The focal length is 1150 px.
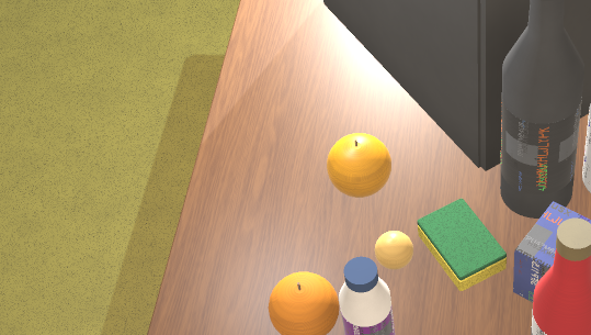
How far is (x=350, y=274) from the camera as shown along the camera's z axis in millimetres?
1016

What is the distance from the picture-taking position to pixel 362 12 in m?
1.343

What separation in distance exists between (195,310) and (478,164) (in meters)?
0.344

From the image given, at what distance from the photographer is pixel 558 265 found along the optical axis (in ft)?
3.034

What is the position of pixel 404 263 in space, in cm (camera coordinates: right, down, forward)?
(11.0, 9.7, 116.0)

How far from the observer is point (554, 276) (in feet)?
3.091

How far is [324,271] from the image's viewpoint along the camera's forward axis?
1.191m

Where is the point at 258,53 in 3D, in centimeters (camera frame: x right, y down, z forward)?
(-4.6, -14.0, 140.8)

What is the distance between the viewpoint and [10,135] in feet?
8.327

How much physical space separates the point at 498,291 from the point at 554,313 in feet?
0.635

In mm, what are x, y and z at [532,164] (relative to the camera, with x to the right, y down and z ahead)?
(234, -3, 1133)

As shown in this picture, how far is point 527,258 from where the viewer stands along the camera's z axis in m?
1.084

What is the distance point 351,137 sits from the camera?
4.002ft

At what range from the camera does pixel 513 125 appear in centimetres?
110.7
